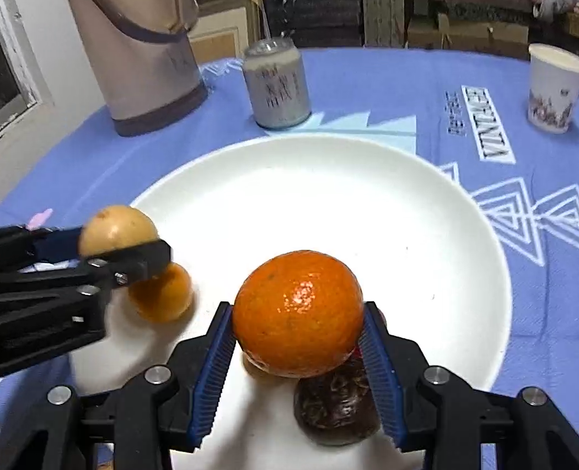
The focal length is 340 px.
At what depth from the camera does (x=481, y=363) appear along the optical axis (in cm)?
12.5

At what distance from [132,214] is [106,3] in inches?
12.92

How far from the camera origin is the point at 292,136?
0.27 meters

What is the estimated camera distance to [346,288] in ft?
0.35

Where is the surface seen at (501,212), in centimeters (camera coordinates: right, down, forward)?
(15.9, -1.6, 21.8)

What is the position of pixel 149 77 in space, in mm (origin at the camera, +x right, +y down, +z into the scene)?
(-188, -208, 390)

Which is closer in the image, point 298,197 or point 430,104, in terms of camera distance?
point 298,197

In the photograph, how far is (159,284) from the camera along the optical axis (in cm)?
17.7

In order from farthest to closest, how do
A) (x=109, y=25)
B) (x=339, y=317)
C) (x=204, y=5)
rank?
(x=204, y=5)
(x=109, y=25)
(x=339, y=317)

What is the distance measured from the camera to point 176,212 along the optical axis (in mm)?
255

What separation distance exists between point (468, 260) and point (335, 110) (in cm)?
25.6

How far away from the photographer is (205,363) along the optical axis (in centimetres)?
8.3

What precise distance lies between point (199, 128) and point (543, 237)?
38.4 cm

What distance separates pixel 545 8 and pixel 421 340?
1.20 metres

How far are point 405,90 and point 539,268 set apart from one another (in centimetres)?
28.5

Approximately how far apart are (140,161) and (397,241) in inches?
12.33

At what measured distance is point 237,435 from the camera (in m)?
0.14

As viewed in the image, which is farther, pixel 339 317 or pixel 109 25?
pixel 109 25

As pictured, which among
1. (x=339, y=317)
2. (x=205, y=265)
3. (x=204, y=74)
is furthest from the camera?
(x=204, y=74)

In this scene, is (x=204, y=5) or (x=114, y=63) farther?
(x=204, y=5)

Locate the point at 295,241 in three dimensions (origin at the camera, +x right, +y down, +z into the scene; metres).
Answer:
(0.004, 0.004, 0.231)

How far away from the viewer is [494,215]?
0.716ft

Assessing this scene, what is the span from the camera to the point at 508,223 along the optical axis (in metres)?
0.21
